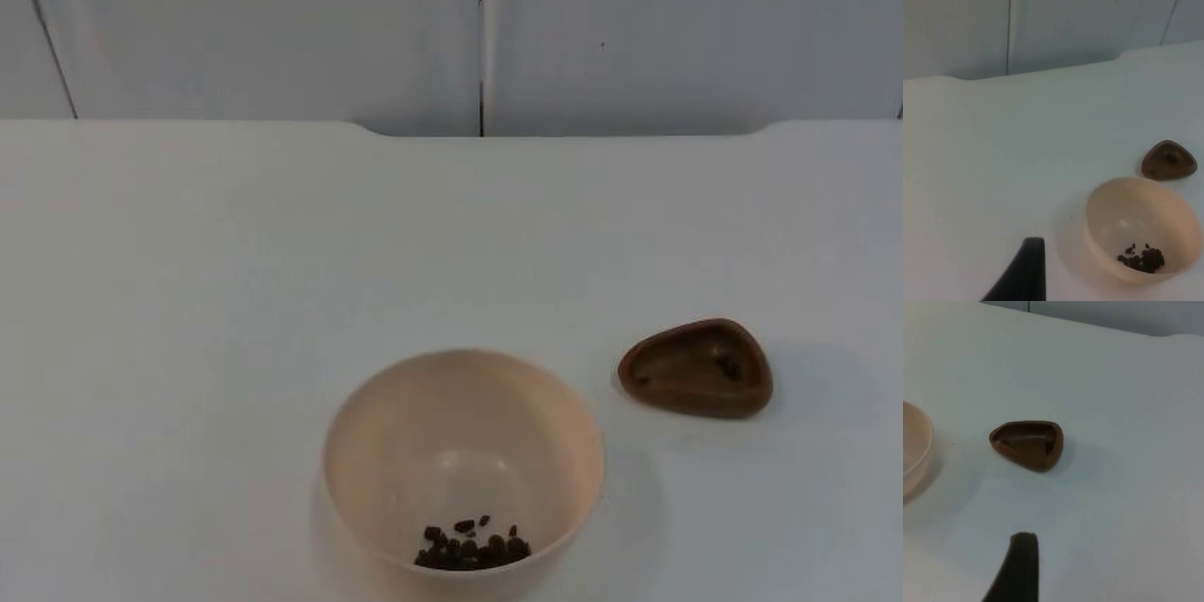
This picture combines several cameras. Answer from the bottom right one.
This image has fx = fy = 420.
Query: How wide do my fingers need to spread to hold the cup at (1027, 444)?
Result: 8.9 cm.
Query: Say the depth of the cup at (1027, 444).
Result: 54.2 cm.
